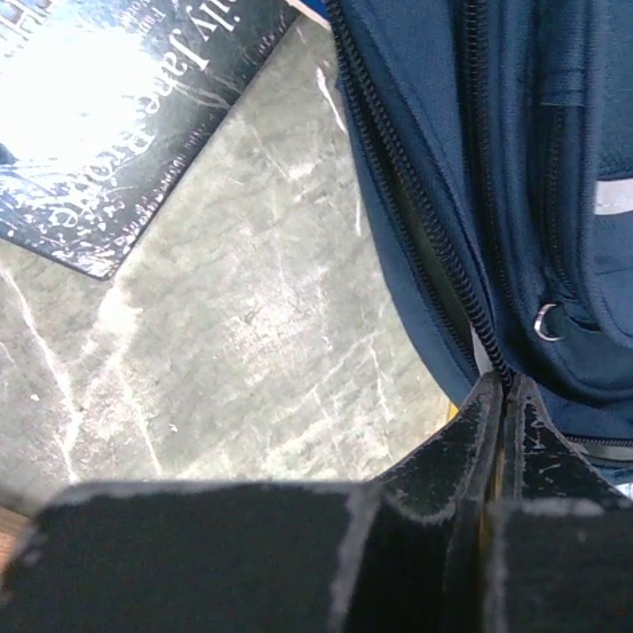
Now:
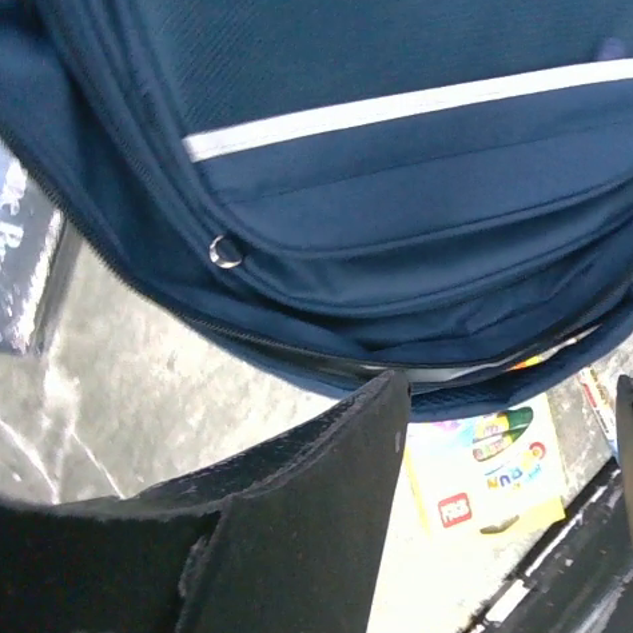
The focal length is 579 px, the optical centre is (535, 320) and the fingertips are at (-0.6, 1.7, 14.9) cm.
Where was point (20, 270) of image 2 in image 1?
[134, 187]
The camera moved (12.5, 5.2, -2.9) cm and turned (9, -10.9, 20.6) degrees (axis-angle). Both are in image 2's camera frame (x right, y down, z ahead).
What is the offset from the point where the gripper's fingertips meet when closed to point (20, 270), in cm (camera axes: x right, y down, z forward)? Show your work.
Same point in image 1: (134, 187)
Lens distortion: small
Corrected for the turn = (134, 187) rotated by (-9, 10.9, -20.6) degrees = (276, 401)
Parallax in x = 276 - 20 = 256 px
Pixels from centre = 276 - 535 = -259 px
Depth = (focal length * move right - pixels from centre * move ahead) / parallax = (579 * 12.5 - (-259) * (-2.9)) / 256 = (7237.5 - 751.1) / 256 = 6486.4 / 256 = 25.3 cm
Right of the camera ≈ -22.9 cm
Down from the camera ≈ -2.2 cm
From the fingertips = (right, down, depth) - fingertips = (-22.9, -2.2, 25.3) - (-0.6, 1.7, 14.9) = (-22.3, -3.9, 10.4) cm
Is that point where the fingertips would close? no
